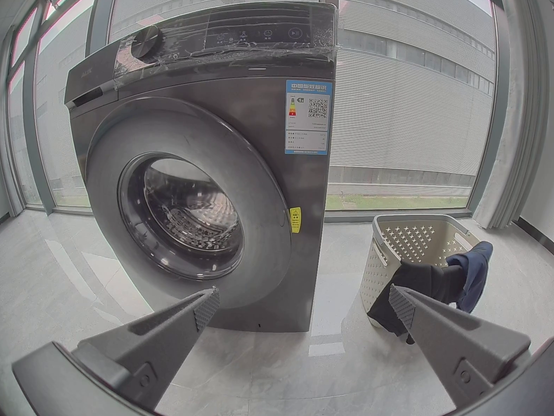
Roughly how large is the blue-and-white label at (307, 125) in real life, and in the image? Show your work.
Actual span ≈ 10.8 cm
Opposite edges: (306, 154), (309, 81)
Span in pixels = √((309 − 306)² + (154 − 81)²) = 73 px
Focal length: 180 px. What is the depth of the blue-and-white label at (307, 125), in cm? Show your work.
Distance from the camera = focal length × actual span / span in pixels = 180 × 10.8 / 73 = 26.6 cm
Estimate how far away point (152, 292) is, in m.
0.448
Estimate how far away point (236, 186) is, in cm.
27.2
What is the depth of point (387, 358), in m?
0.448
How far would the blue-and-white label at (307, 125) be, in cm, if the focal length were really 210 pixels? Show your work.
Distance from the camera = focal length × actual span / span in pixels = 210 × 10.8 / 73 = 31.1 cm
